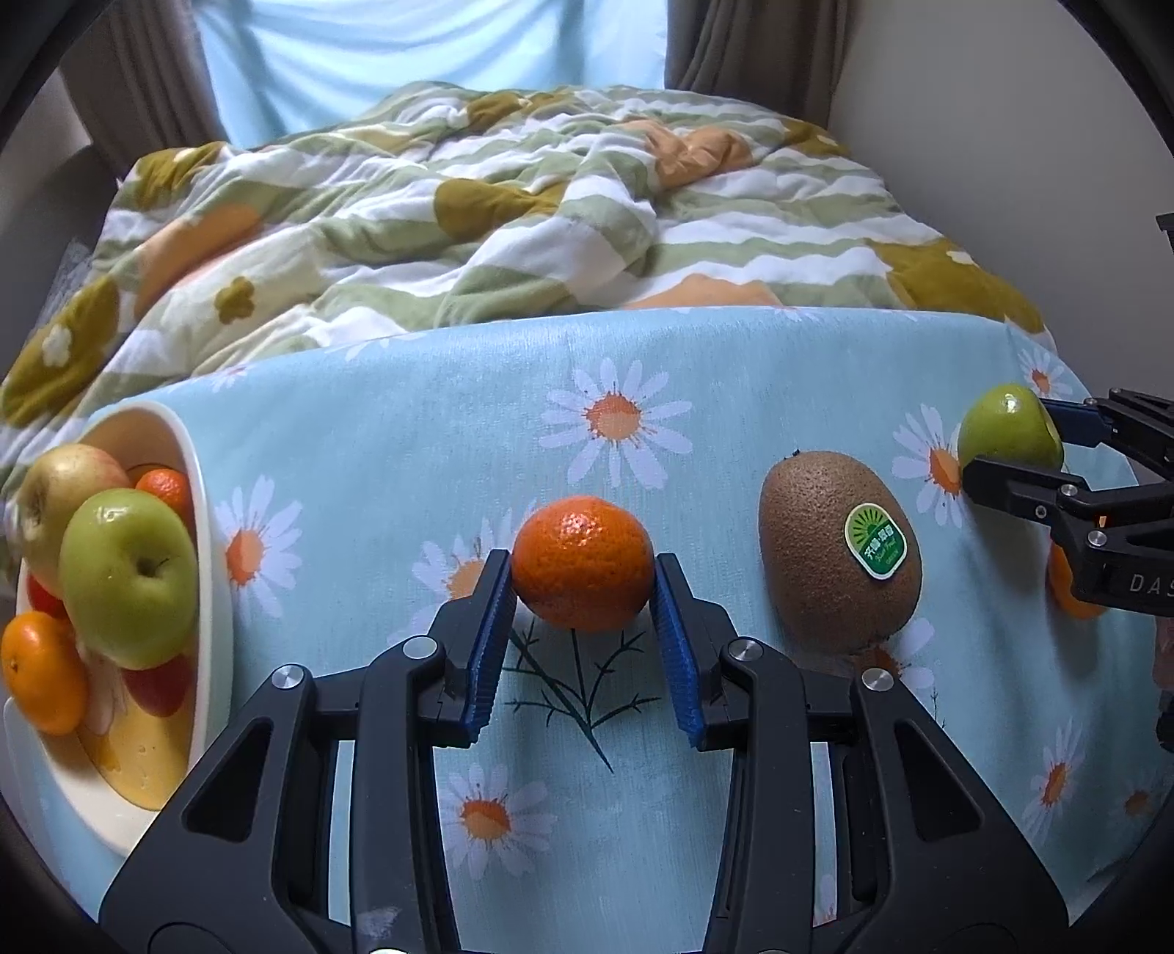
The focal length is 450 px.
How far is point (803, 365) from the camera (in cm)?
17.6
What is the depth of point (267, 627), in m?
0.122
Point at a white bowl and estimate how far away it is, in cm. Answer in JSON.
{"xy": [209, 587], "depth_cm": 9.3}
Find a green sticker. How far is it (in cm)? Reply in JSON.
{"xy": [877, 542], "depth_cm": 10.0}
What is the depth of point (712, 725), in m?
0.064
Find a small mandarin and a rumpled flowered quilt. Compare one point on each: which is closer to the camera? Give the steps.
Small mandarin: pixel (582, 563), depth ≈ 10.2 cm
Rumpled flowered quilt: pixel (513, 205), depth ≈ 48.1 cm
Comparison: 10.2 < 48.1
Closer to the camera: small mandarin
